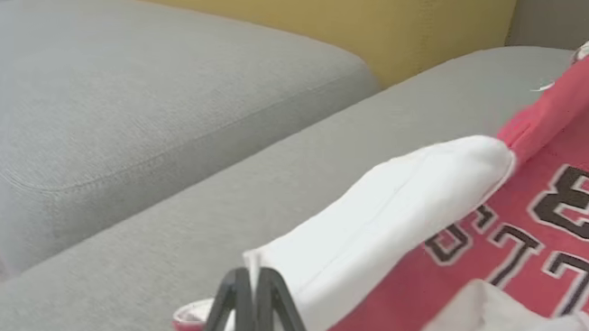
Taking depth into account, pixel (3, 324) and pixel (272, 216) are 170 mm apart.
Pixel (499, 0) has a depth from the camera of 811 mm.
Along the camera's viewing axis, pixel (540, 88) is 467 mm out.
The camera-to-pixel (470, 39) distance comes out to 784 mm.
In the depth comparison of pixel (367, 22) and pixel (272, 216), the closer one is pixel (272, 216).
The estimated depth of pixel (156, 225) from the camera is 297 mm.
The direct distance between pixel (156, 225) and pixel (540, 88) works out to 392 mm.
